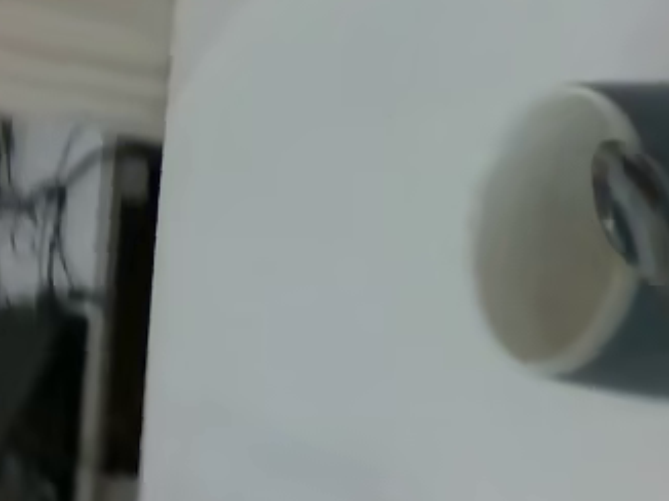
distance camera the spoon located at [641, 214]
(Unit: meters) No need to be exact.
0.20 m

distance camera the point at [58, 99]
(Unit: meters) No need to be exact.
0.90 m

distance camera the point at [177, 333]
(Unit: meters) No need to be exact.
0.86 m

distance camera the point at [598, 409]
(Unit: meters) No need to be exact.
0.44 m

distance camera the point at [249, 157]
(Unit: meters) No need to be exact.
0.76 m

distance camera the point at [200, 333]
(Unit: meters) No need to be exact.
0.82 m

